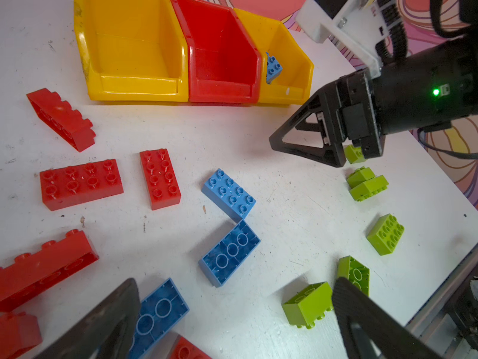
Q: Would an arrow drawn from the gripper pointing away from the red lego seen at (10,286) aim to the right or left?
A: right
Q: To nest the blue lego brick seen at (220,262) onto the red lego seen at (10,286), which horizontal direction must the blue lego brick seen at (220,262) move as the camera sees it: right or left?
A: left
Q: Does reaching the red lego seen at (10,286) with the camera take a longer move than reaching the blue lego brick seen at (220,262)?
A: no
